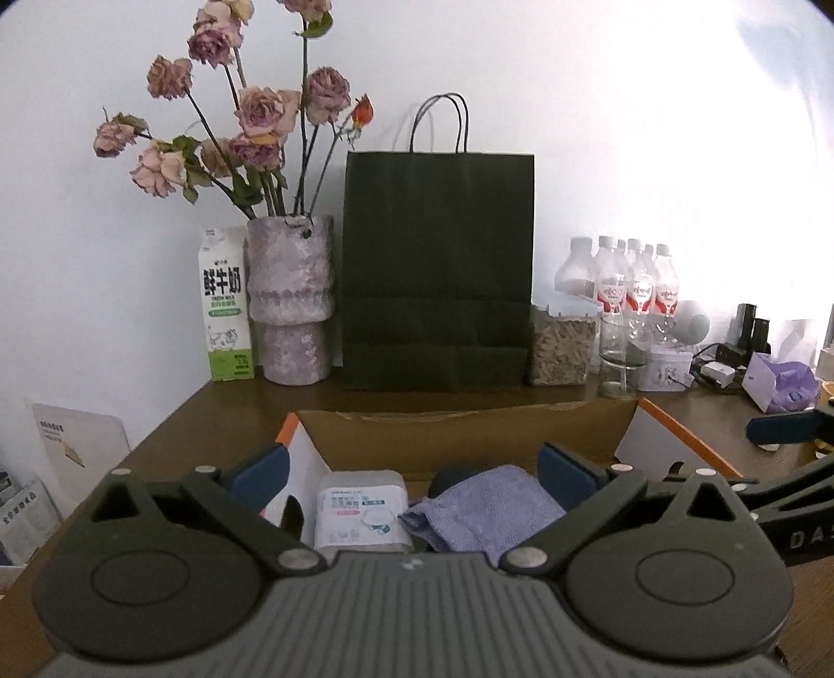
Which of the two, the purple cloth near (x=490, y=509) or the dark paper bag near (x=438, y=271), is further from the camera?
the dark paper bag

Which of the two, the white wipes pack near (x=361, y=509) or the open cardboard box near (x=464, y=433), is further from the camera?
the open cardboard box

From where this photo was taken, how far away is the milk carton near (x=227, y=308)?
0.533 m

